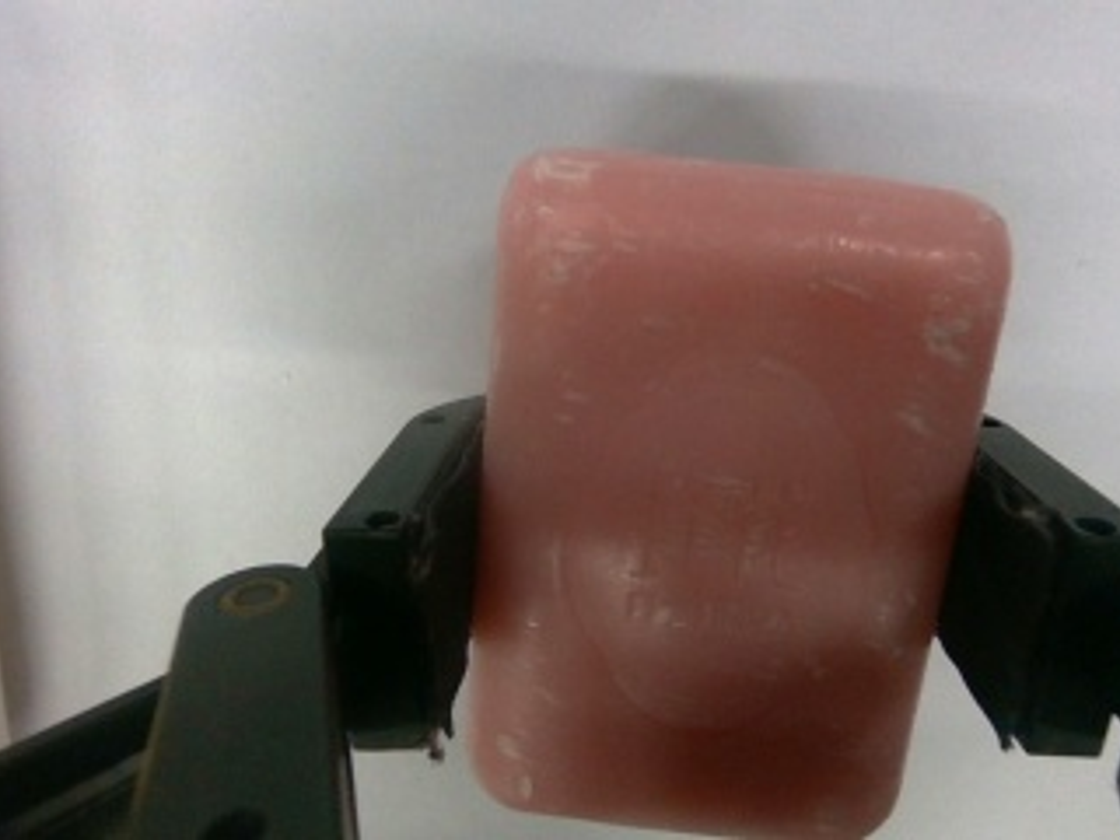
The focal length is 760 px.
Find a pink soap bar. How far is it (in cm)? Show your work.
Location: (750, 323)
Opposite edges: (486, 475), (953, 521)
Span in the image = √((953 − 486)² + (521 − 475)²) = 469 px
Real span ≈ 4.5 cm
Distance = focal length × real span ÷ span in the image = 760 × 4.5 ÷ 469 = 7.3 cm
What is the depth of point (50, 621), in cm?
12.7
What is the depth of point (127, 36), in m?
0.106
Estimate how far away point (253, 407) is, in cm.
12.1
